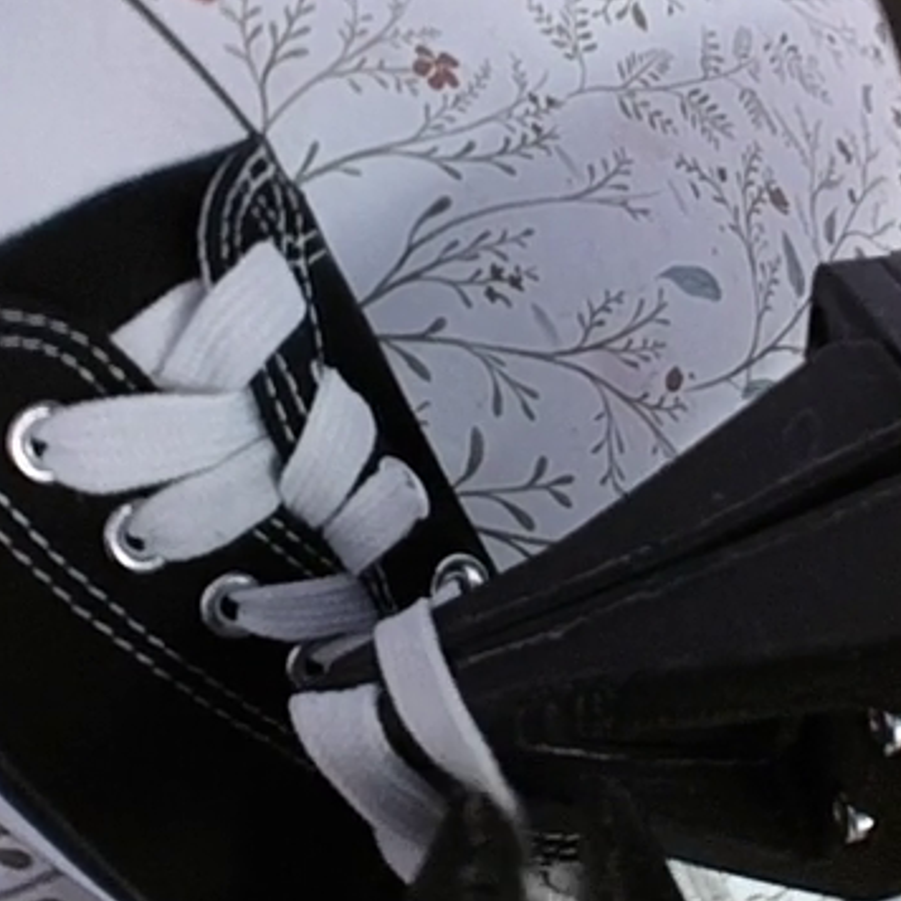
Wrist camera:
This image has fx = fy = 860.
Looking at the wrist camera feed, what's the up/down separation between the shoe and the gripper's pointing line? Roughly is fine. 4 centimeters up relative to the gripper axis.
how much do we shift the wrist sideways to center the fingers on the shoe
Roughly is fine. 5 centimeters left, approximately.
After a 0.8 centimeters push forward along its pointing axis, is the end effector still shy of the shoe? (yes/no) Yes
